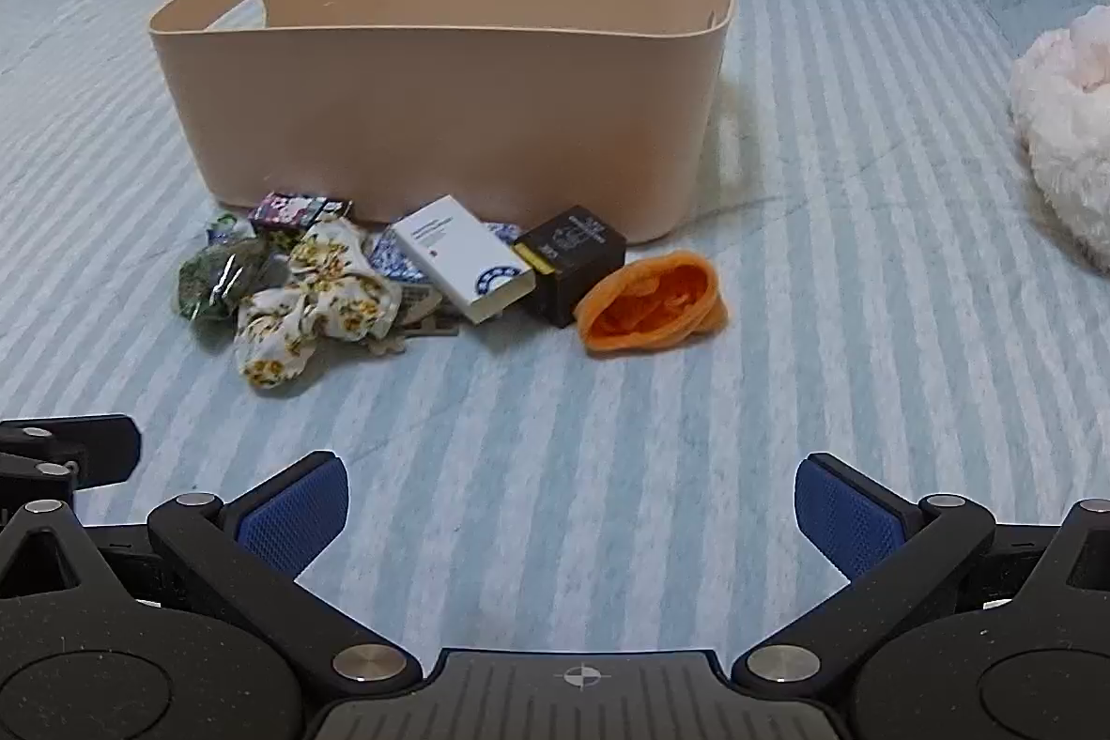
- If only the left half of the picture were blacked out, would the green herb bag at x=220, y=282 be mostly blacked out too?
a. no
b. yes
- b.
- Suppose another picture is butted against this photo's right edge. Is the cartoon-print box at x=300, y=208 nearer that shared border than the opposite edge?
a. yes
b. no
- b.
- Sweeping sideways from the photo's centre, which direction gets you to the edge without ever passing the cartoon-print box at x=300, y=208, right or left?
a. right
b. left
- a.
